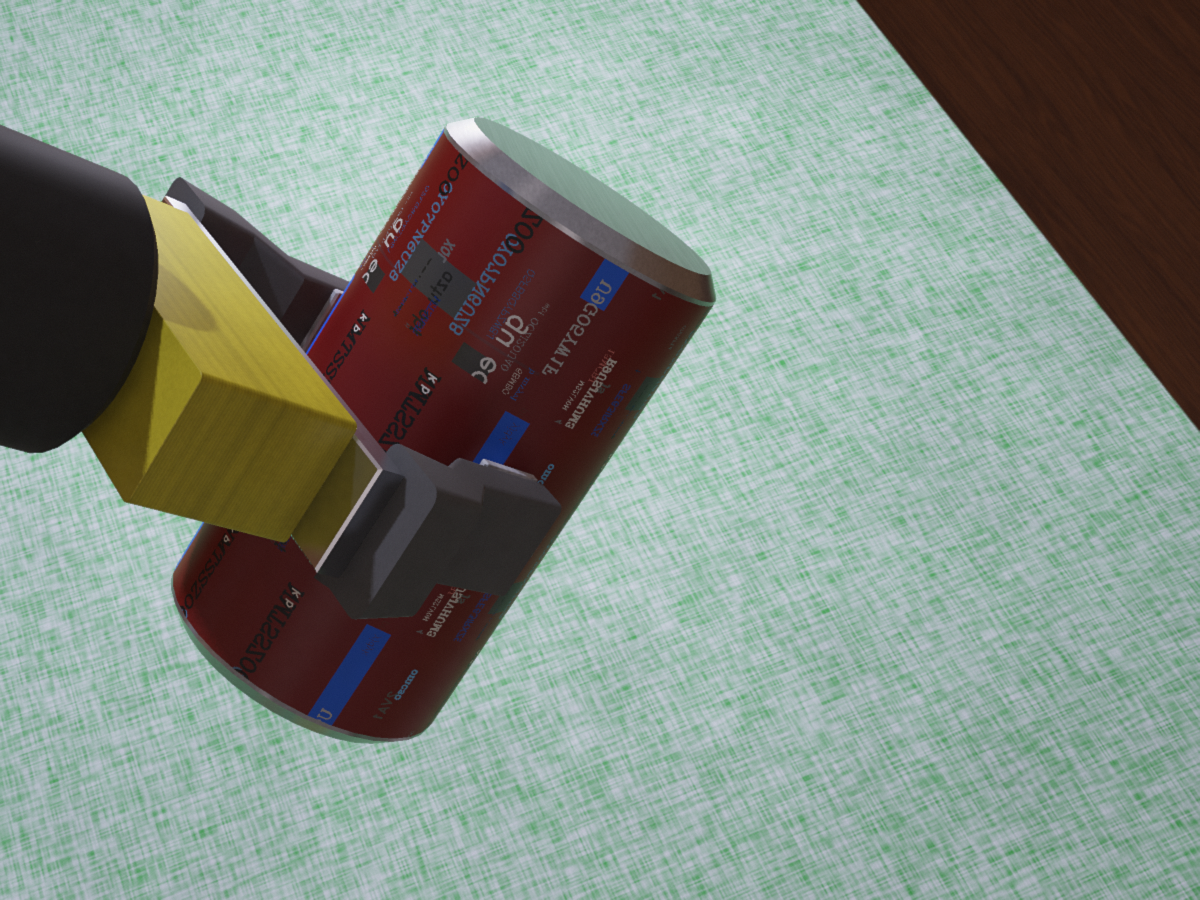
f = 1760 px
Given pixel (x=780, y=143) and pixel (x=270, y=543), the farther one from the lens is pixel (x=780, y=143).
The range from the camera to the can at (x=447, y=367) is 34 cm.
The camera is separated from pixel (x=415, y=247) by 34 cm.
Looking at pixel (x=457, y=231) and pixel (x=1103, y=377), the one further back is pixel (x=1103, y=377).
